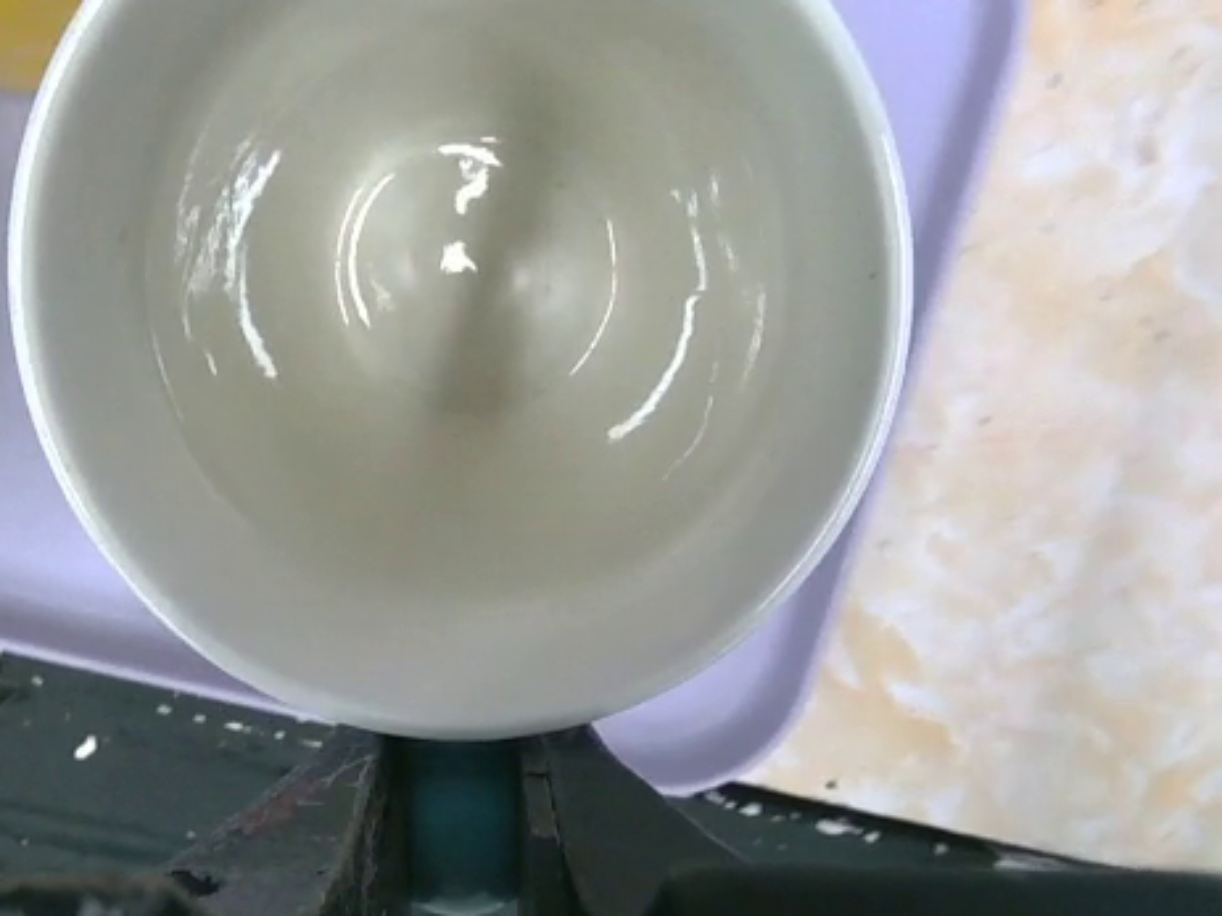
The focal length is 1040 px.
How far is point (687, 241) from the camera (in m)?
0.126
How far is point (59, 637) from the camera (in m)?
0.239
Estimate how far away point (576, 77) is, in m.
0.121
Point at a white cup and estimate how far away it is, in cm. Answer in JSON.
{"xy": [460, 257], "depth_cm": 13.7}
